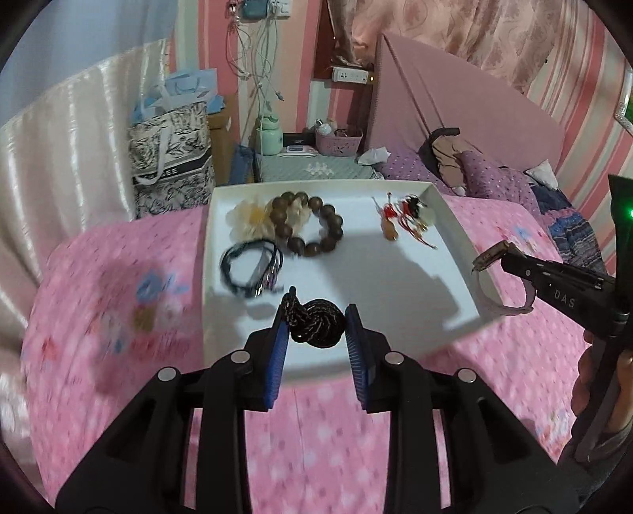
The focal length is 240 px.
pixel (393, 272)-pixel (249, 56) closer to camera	pixel (393, 272)
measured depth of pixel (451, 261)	30.2 centimetres
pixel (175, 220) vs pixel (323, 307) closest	pixel (323, 307)
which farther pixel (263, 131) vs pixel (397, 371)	pixel (263, 131)
